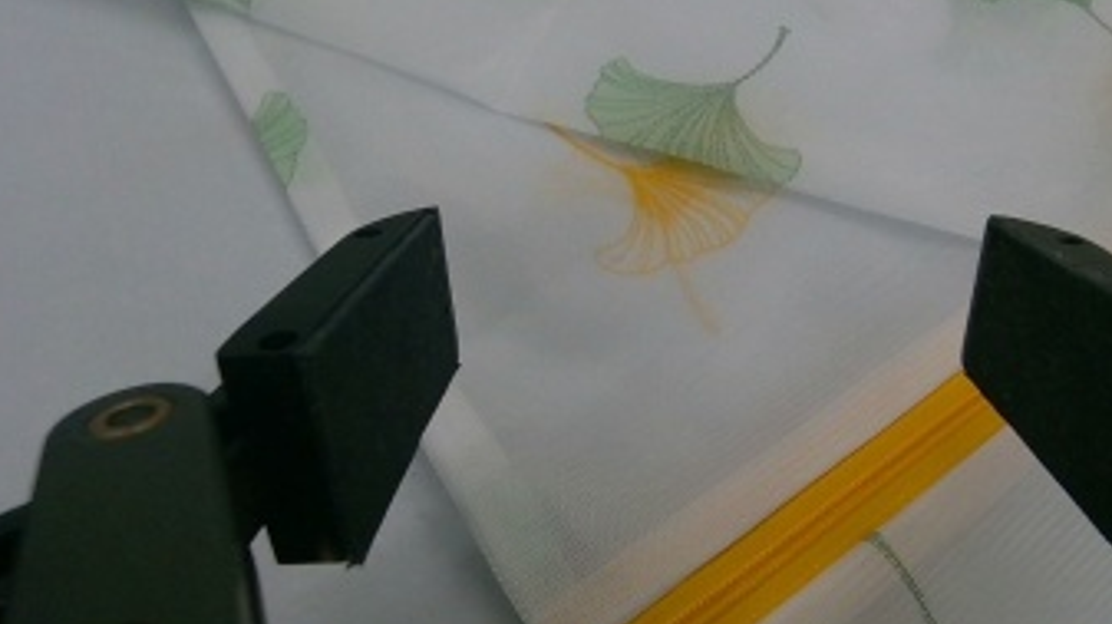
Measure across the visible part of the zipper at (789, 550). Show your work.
Actual size ≈ 1.2 cm
Edges: (766, 519), (811, 579)
Size in pixels = √((811 − 766)² + (579 − 519)²) = 75 px
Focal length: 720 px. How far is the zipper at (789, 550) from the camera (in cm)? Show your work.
Depth = focal length × actual size ÷ size in pixels = 720 × 1.2 ÷ 75 = 11.5 cm
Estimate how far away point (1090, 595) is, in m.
0.120
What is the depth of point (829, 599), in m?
0.119
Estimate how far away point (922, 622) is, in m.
0.117
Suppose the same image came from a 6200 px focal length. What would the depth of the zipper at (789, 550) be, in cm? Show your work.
Depth = focal length × actual size ÷ size in pixels = 6200 × 1.2 ÷ 75 = 99.2 cm
